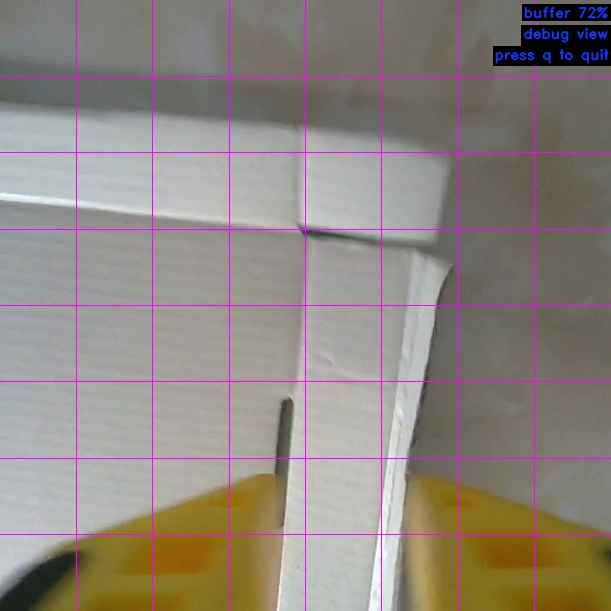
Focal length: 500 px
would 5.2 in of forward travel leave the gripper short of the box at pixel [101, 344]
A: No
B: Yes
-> A
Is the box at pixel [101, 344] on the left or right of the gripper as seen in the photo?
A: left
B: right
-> A
